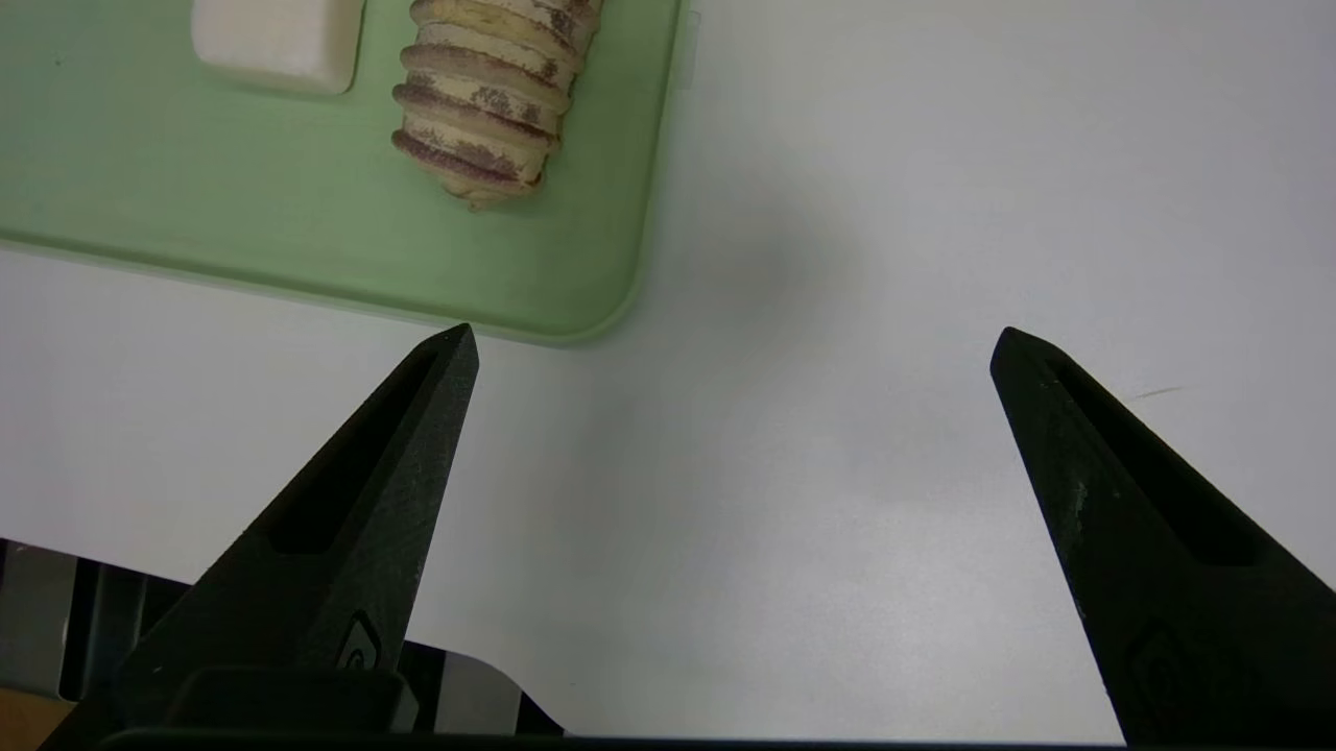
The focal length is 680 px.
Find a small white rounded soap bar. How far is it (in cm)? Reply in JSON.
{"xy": [280, 43], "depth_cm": 26.4}
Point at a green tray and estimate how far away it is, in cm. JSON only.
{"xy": [179, 170], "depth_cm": 30.3}
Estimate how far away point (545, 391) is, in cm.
28.6
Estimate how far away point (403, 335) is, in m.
0.294
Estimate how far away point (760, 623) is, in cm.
27.8
